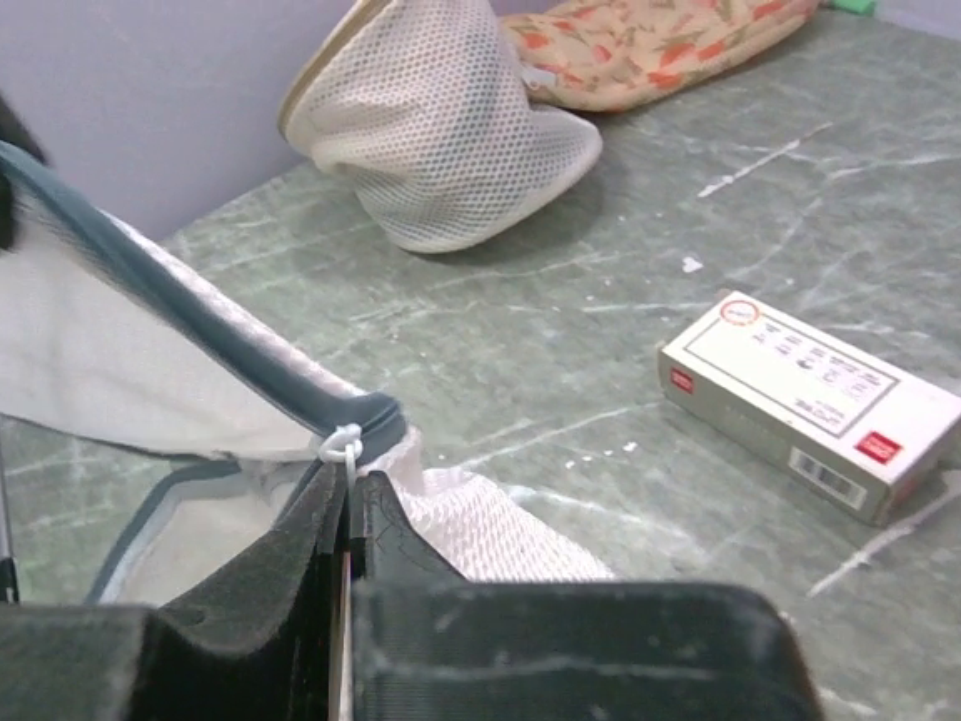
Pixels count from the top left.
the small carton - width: 6.2 cm.
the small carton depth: 30.8 cm.
